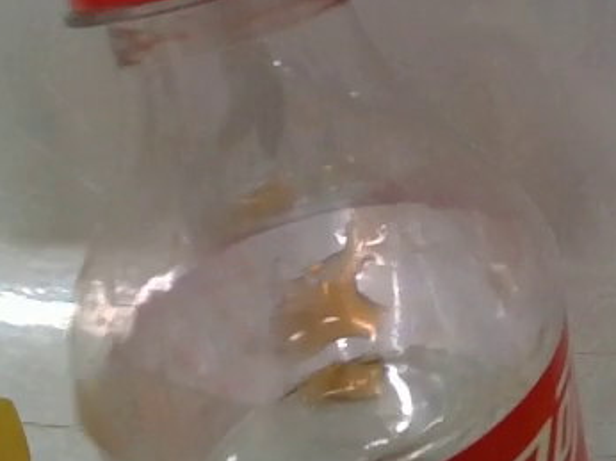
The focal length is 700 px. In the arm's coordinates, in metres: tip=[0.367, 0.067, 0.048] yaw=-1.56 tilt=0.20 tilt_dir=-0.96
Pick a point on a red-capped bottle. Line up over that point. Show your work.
Red-capped bottle: pixel (326, 401)
Where the gripper would land: (371, 431)
Error right in the picture: about -0.006 m
Error up in the picture: about 0.012 m
Picture right, in the arm's axes = (cos(yaw), sin(yaw)) = (cos(-1.56), sin(-1.56)) = (0.011, -1.000)
Picture up, in the arm's axes = (-sin(yaw), cos(yaw)) = (1.000, 0.011)
Move = error right * picture right + error up * picture up = -0.006 * (0.011, -1.000) + 0.012 * (1.000, 0.011) = (0.012, 0.006) m
Target = tip + move = (0.367, 0.067) + (0.012, 0.006) = (0.379, 0.073) m
Distance to move = sqrt(0.012^2 + 0.006^2) = 0.013 m
Lined up already (within 0.02 m)? 0.013 < 0.02, so yes
